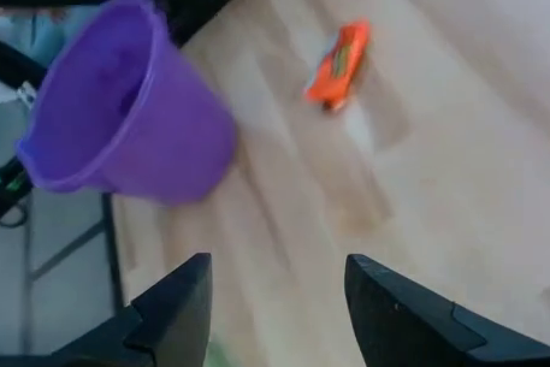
[request] Whats the length of the orange candy at (337, 63)
Measure in centimeters. A rough figure will do.
[reply] 8 cm
